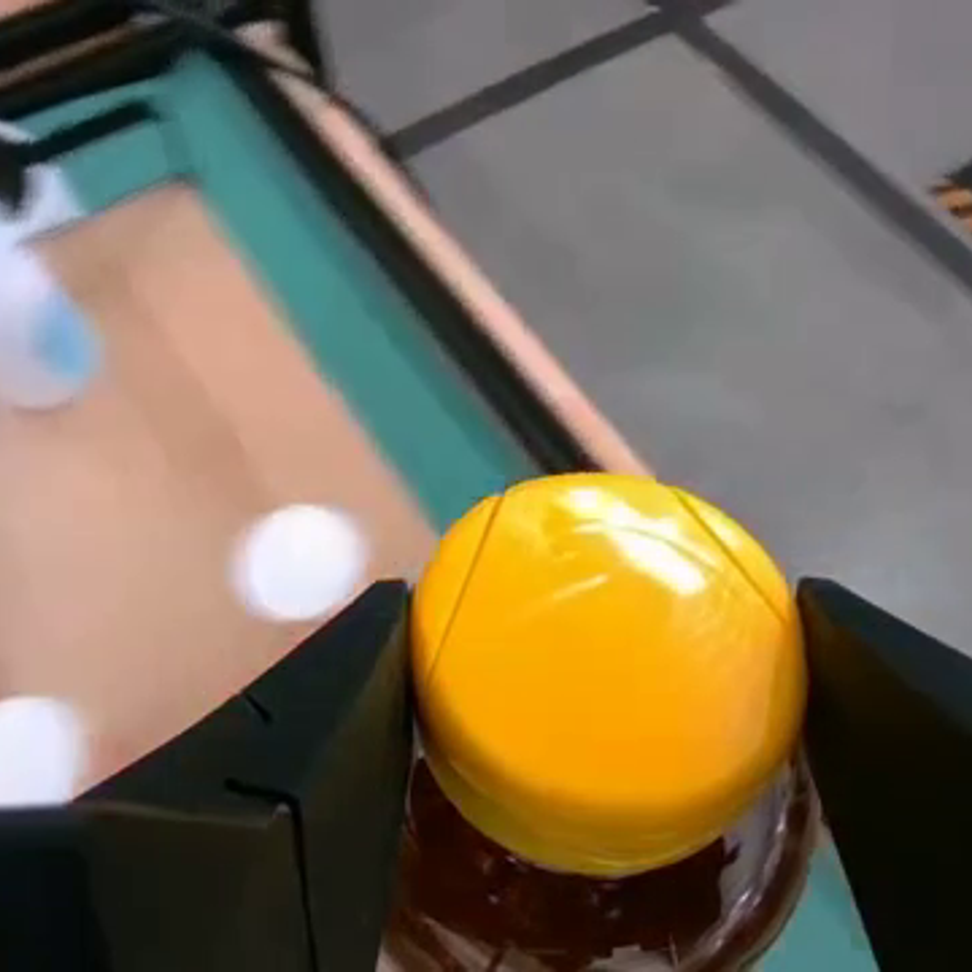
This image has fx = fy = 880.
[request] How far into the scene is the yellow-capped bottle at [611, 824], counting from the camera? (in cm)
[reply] 8.6 centimetres
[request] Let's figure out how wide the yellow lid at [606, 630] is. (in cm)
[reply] 4.2 centimetres
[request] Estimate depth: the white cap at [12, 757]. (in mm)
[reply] 164 millimetres
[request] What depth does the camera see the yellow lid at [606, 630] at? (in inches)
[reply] 3.6 inches
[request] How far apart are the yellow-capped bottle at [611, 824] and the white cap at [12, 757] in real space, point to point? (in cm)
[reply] 13.4 centimetres
